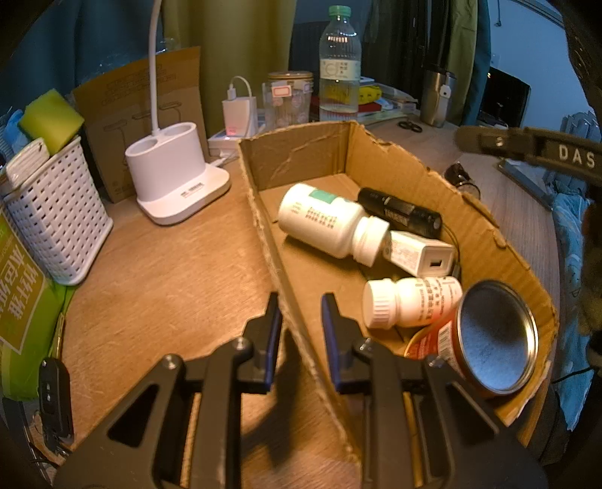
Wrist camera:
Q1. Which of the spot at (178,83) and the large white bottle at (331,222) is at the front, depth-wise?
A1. the large white bottle at (331,222)

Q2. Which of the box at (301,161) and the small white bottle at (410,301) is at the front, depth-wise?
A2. the small white bottle

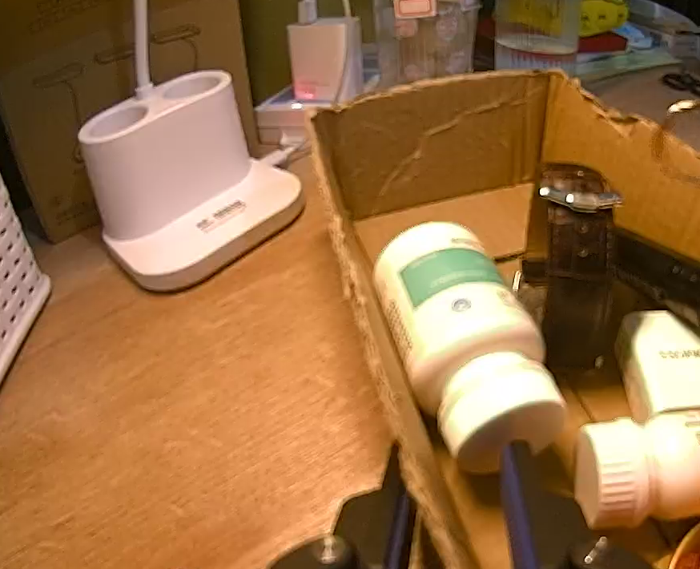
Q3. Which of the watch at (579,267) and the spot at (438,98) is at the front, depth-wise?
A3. the watch at (579,267)

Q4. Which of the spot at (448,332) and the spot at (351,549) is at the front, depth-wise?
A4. the spot at (351,549)

